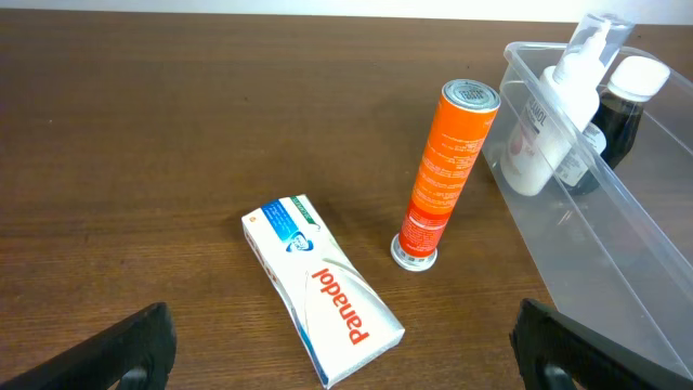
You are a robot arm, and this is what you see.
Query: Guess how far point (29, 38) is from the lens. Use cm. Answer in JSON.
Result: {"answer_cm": 44.5}
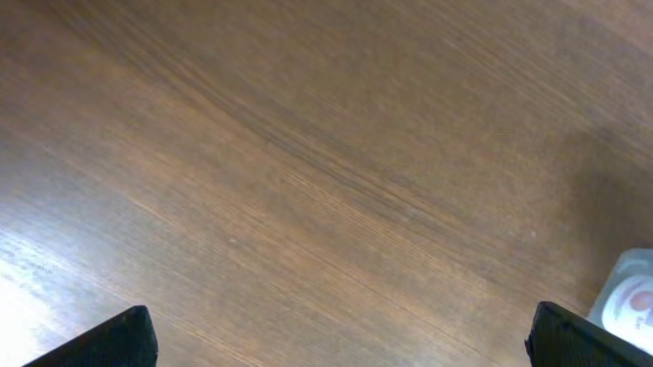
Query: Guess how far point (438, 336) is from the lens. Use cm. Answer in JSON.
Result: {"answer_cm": 34.7}
